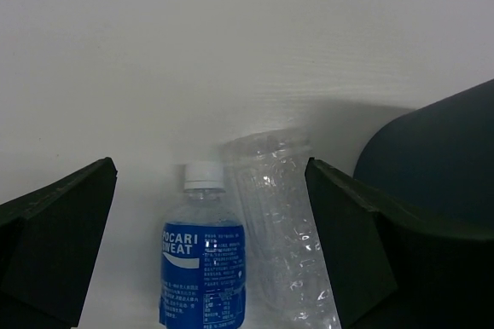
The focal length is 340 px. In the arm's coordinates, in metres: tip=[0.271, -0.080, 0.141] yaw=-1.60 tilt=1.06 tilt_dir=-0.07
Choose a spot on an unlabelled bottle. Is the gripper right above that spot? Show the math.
Unlabelled bottle: at (285, 235)
Spot straight below the gripper: (205, 175)
Error right in the image ≈ 0.066 m
Error up in the image ≈ -0.048 m
Image right, in the arm's axes = (cos(yaw), sin(yaw)) = (cos(-1.60), sin(-1.60)) = (-0.029, -1.000)
Image up, in the arm's axes = (-sin(yaw), cos(yaw)) = (1.000, -0.029)
Move = error right · image right + error up · image up = 0.066 · (-0.029, -1.000) + (-0.048) · (1.000, -0.029) = (-0.050, -0.065) m
New position = tip + move = (0.271, -0.080) + (-0.050, -0.065) = (0.221, -0.145) m
Length of the move = √((-0.050)² + (-0.065)²) = 0.082 m
Lined up (within 0.02 m)? 0.082 ≥ 0.02, so no
